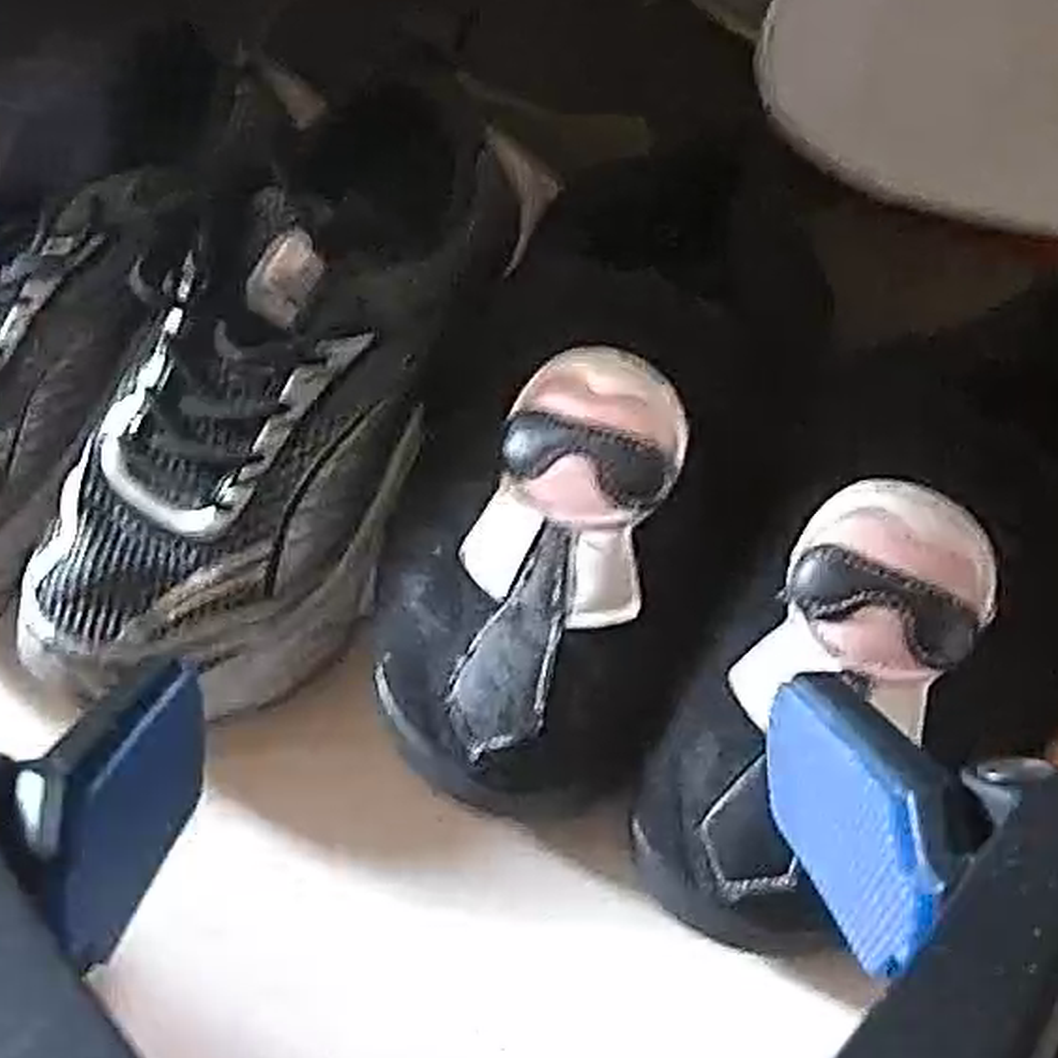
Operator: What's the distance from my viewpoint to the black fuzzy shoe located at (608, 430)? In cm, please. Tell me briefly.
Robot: Depth: 38.5 centimeters.
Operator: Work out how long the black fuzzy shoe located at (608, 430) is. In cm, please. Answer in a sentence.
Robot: It's 22.2 centimeters long.
